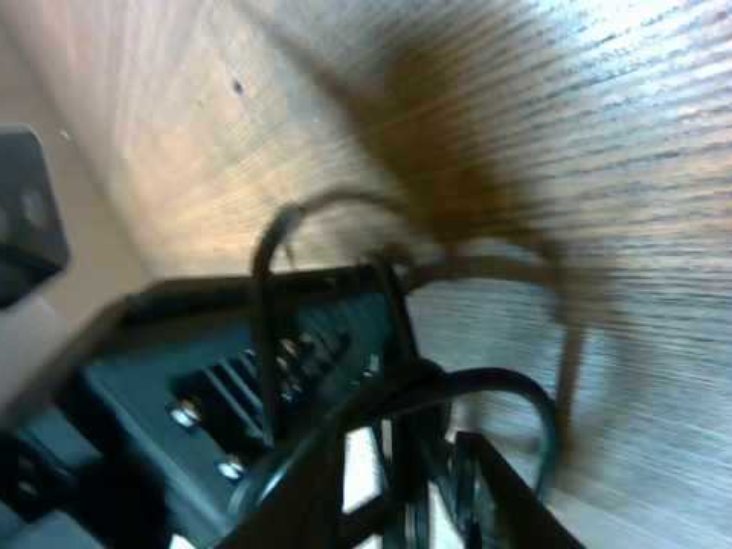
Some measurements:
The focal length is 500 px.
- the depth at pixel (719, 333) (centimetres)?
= 8.8
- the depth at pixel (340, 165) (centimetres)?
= 16.7
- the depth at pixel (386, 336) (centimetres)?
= 14.5
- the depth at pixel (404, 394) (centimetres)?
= 11.1
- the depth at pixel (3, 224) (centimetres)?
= 12.6
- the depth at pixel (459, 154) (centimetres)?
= 12.0
